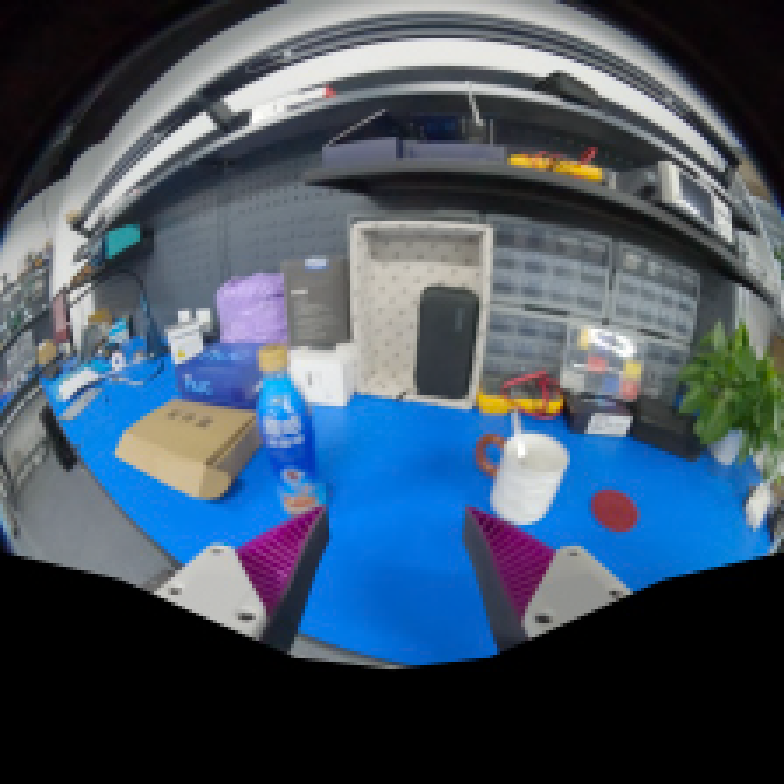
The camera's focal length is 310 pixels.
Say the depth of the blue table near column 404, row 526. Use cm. 35.1 centimetres
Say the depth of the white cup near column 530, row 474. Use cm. 30.0 centimetres
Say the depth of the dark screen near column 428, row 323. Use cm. 54.4 centimetres
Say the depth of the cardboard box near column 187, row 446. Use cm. 36.9 centimetres
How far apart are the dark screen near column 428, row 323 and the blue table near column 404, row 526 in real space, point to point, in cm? 35.1 centimetres
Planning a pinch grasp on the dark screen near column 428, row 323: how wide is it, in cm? 10.4 centimetres
